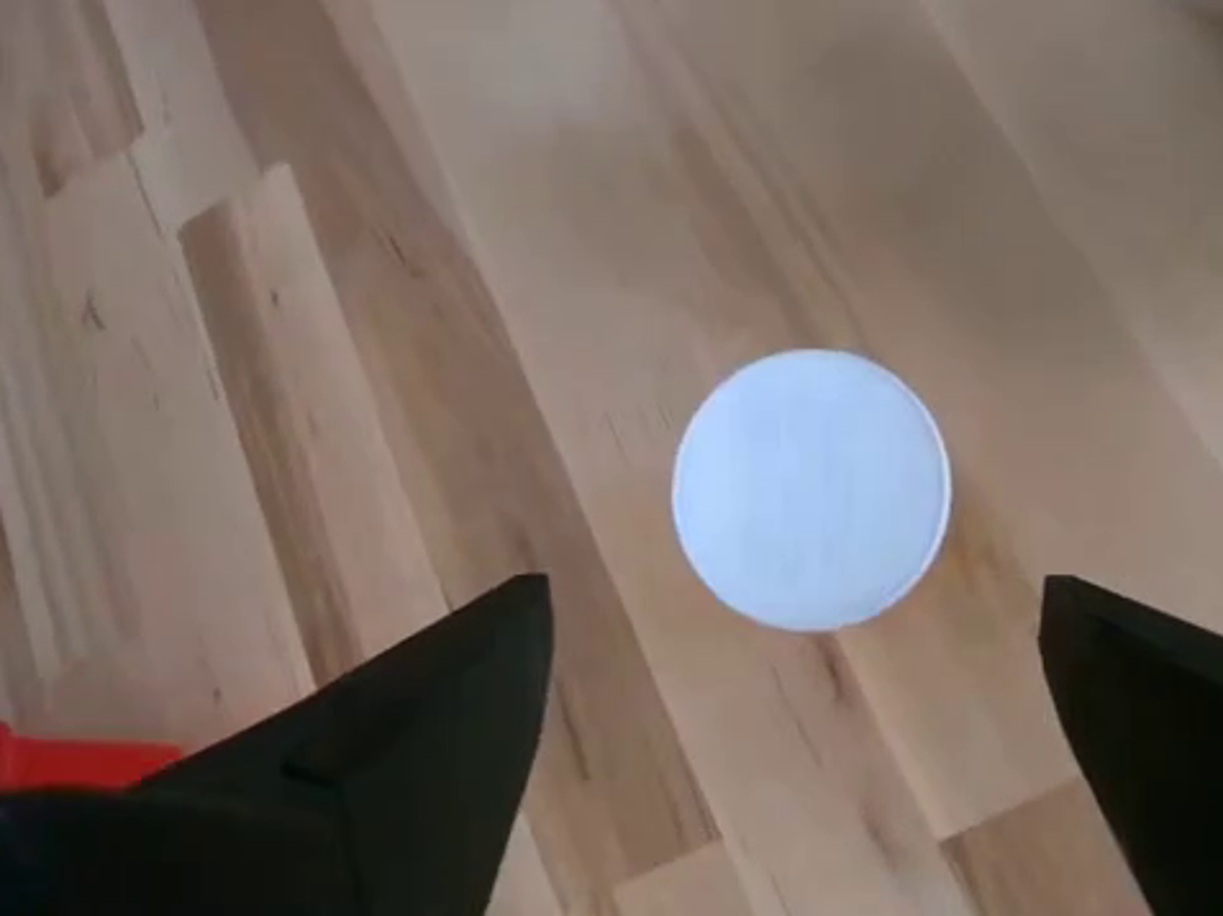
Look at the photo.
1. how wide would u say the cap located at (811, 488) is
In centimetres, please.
about 4.4 cm
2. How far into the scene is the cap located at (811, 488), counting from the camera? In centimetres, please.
about 13.1 cm
